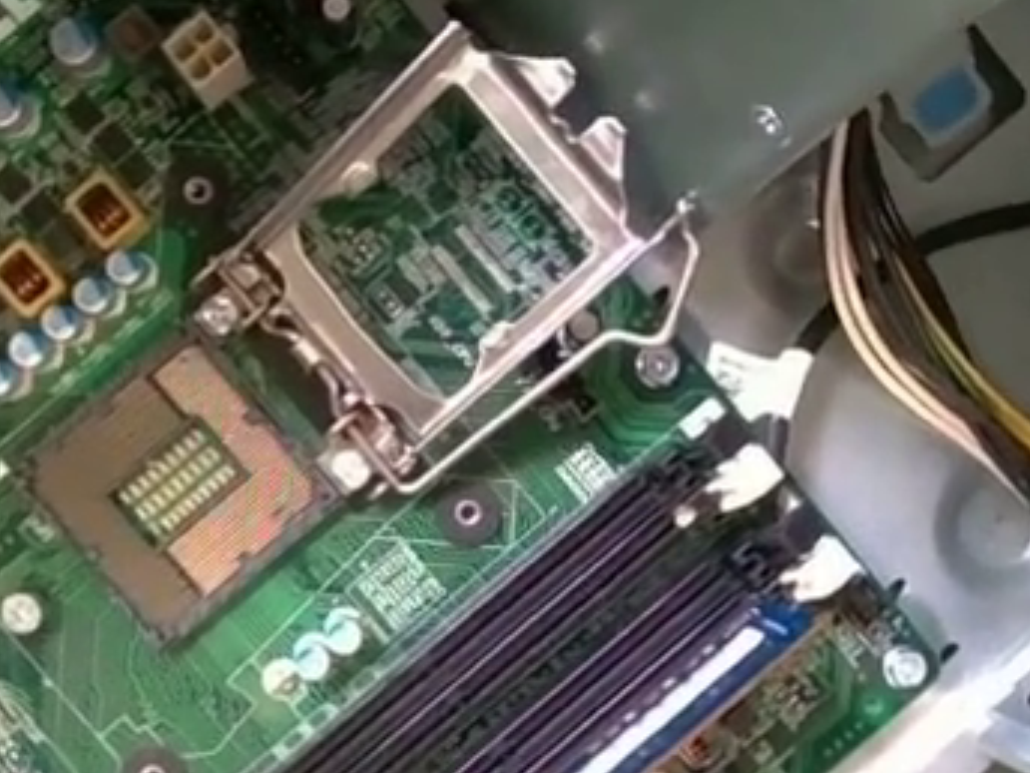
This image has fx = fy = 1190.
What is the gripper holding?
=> No gripper is visible in the photo, and nothing appears to be held.
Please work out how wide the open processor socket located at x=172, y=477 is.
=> I'd estimate 3.9cm.
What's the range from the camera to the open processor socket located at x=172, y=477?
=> About 21.2cm from the camera.
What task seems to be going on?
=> Possibly computer assembly or repair
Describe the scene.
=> A green computer motherboard sits inside a grey metal case, with a metal frame raised beside a square socket. Long dark memory slots with white end clips run along the lower part, including a blue one at the edge. Bundled wires in several colours pass along the right side.
